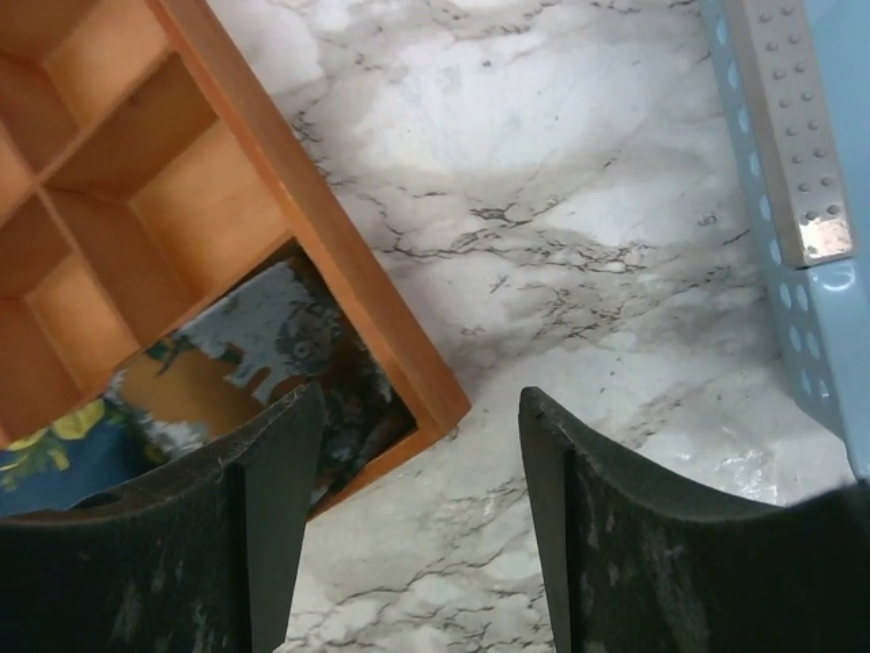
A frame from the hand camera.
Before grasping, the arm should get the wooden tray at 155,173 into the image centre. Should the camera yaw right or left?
Left
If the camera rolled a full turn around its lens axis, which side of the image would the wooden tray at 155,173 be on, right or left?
Left
